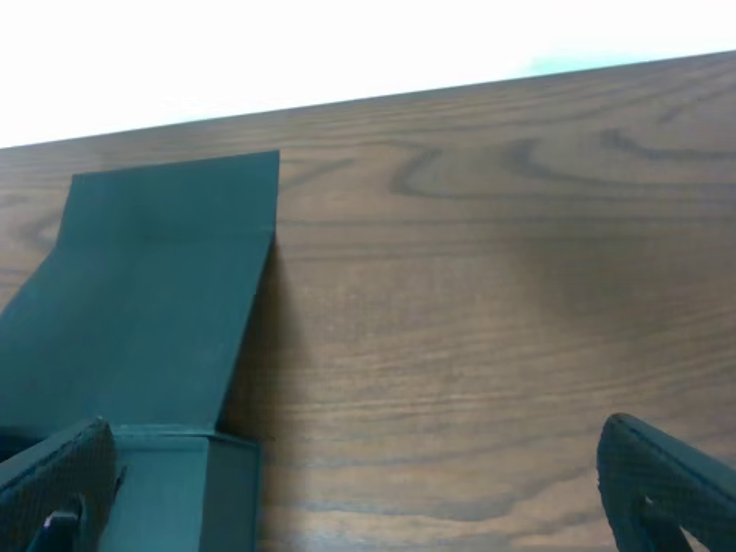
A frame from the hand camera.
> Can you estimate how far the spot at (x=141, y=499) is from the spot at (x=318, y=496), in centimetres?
10.9 centimetres
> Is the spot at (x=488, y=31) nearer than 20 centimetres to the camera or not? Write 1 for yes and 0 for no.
0
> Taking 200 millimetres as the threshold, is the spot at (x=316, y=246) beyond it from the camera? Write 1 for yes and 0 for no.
1
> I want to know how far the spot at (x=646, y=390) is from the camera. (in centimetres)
31.7 centimetres
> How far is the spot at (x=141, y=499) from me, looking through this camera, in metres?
0.257 metres
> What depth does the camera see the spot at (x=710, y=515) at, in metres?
0.066 metres
